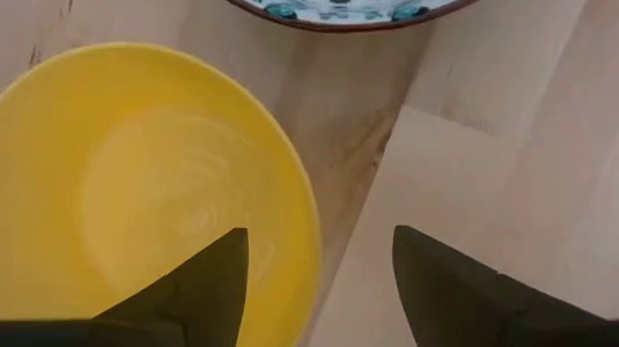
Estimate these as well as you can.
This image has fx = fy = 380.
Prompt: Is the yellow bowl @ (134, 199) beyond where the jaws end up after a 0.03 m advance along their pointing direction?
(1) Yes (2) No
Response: (1)

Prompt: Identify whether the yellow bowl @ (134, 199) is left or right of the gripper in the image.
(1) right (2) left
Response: (2)

